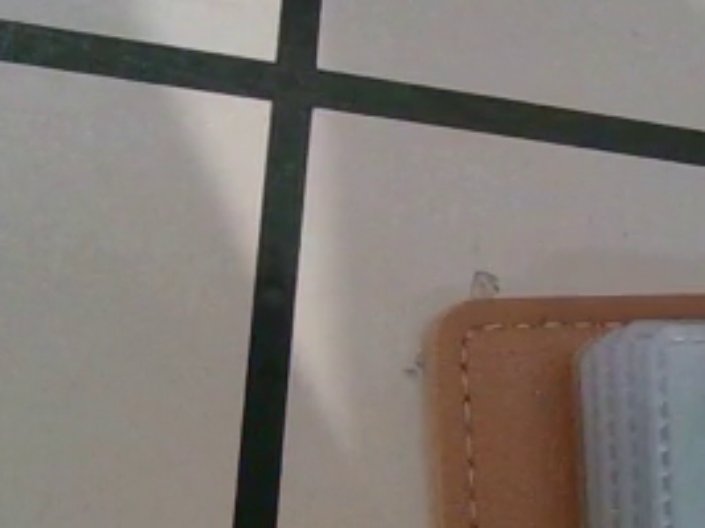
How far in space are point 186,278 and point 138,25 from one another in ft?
0.08

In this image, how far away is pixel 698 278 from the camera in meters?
0.11

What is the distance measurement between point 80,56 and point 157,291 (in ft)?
0.08

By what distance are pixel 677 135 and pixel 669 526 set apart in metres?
0.04

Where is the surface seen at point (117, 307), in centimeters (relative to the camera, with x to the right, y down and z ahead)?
(-2.1, 0.4, 9.6)

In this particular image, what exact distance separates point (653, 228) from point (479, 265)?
0.02 metres

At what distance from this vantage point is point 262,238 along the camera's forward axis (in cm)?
10.0

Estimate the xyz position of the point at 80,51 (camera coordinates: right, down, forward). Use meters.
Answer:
(-0.025, -0.020, 0.100)

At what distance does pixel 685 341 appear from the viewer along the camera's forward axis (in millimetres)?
94

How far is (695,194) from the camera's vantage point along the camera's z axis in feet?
0.36

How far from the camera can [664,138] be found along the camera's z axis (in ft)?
0.36

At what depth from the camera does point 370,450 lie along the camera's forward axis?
98mm

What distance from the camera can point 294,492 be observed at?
0.10 meters

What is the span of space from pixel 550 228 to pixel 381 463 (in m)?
0.03

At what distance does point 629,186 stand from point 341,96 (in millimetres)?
31

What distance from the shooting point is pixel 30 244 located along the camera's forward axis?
96mm

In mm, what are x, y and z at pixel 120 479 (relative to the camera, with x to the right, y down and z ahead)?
(-20, 19, 93)

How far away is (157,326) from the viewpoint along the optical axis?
9.7cm
